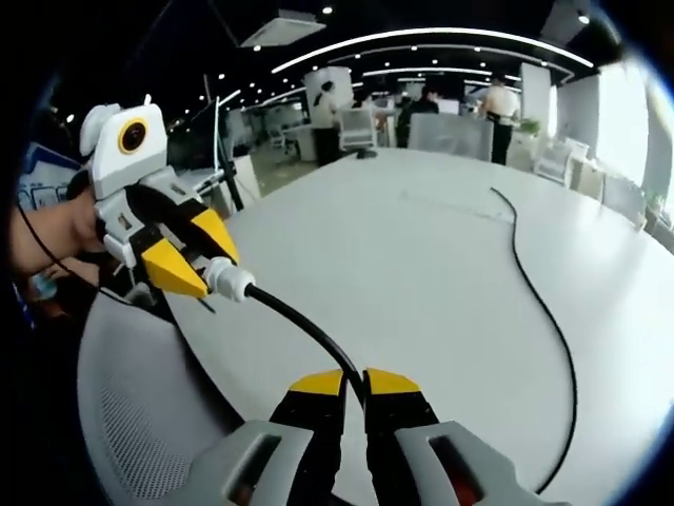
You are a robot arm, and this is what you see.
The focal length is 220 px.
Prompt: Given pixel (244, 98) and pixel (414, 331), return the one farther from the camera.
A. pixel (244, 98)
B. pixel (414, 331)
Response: A

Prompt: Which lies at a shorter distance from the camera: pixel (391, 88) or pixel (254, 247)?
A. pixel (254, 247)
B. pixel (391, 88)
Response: A

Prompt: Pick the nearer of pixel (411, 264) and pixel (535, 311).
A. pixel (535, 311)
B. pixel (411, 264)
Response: A

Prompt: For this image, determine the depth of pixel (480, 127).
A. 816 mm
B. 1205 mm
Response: A

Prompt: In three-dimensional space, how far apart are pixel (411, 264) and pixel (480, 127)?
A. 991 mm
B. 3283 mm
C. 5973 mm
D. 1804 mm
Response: A

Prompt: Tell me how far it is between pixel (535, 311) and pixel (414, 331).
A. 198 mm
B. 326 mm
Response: A

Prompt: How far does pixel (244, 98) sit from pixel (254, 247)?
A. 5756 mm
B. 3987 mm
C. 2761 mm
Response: A

